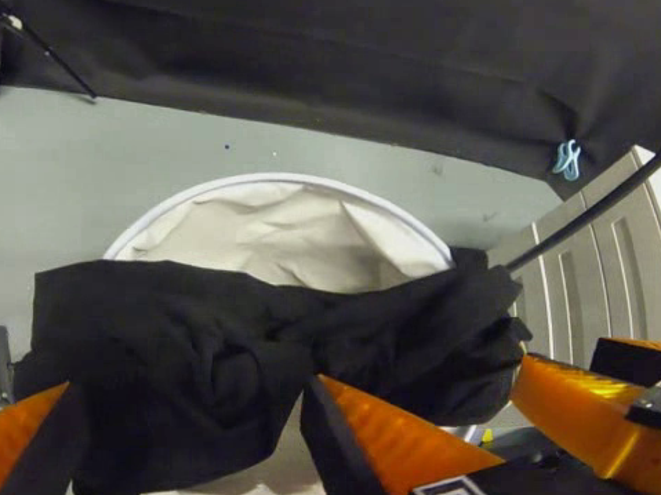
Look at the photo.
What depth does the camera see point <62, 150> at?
I'd estimate 84.5 cm.
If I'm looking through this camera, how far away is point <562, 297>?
68.1 cm, roughly.
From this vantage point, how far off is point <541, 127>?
120.9 cm, roughly.
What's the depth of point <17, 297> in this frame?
67.1 cm from the camera.
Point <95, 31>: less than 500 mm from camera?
No
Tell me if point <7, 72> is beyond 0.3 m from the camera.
Yes
